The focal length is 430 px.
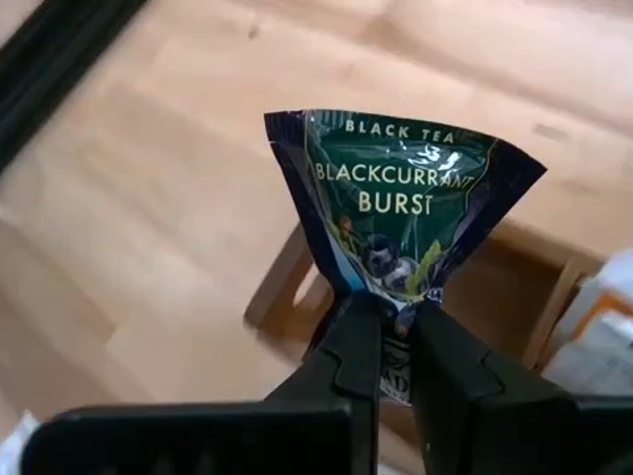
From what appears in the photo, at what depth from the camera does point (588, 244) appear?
16.9 cm

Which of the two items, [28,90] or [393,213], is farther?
[28,90]

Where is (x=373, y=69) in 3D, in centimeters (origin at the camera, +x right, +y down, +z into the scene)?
(3.3, -9.5, 24.1)

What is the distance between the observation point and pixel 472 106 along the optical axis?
8.27 inches

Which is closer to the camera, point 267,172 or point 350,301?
point 350,301

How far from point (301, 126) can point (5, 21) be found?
44.4 cm

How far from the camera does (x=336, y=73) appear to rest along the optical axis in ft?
0.818

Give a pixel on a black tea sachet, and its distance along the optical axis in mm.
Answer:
(397, 185), 91 mm

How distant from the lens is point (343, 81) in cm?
24.5

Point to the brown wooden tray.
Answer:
(505,285)

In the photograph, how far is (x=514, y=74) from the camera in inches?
8.18

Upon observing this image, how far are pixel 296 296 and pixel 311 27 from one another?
0.194 metres

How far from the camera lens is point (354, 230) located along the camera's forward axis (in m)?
0.094

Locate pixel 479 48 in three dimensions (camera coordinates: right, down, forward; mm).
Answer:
(87, -101, 221)

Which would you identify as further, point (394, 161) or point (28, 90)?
point (28, 90)

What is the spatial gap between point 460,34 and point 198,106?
165mm

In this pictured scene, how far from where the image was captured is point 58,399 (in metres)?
0.237

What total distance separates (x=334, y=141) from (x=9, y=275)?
0.278m

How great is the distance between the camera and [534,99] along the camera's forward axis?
7.85 inches
